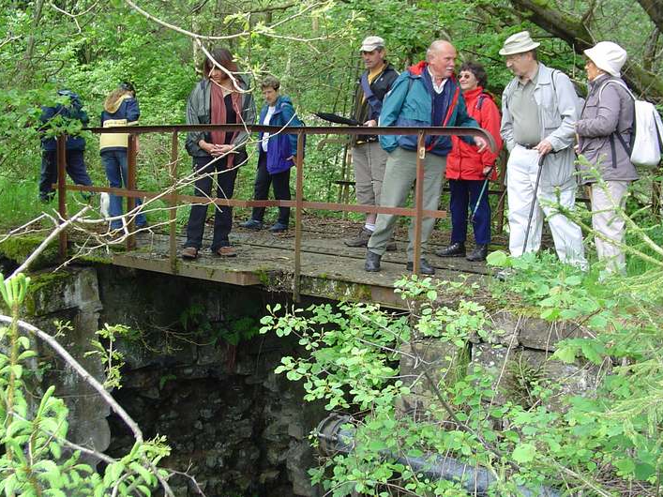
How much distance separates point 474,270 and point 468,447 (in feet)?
8.82

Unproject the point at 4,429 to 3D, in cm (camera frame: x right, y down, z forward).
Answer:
(-89, 49, 215)

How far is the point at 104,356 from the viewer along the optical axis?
161 inches

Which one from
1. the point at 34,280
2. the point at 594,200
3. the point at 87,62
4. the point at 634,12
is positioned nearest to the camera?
the point at 594,200

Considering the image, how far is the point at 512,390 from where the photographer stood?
16.1ft

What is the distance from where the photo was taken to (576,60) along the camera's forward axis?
336 inches

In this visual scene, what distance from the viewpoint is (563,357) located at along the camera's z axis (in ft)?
10.8

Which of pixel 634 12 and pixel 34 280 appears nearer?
pixel 34 280

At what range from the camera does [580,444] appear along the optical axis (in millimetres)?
3564

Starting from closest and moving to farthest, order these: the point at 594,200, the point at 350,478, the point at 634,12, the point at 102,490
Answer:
1. the point at 102,490
2. the point at 350,478
3. the point at 594,200
4. the point at 634,12

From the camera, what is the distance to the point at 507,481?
393 centimetres

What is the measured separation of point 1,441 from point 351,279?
3912 mm

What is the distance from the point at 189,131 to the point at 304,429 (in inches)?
142

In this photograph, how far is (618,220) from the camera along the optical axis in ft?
18.4

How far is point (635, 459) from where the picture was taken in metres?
3.53

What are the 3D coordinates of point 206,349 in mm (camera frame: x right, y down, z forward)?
(-1367, 1105, 8619)

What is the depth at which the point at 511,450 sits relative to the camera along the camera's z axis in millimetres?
4452

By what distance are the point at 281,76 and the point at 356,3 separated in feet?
11.8

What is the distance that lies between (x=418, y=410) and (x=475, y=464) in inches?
43.6

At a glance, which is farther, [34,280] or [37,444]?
[34,280]

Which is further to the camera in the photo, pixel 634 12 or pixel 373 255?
pixel 634 12

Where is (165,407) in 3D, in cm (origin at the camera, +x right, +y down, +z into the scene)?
(-181, 173, 859)

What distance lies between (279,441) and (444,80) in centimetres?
463
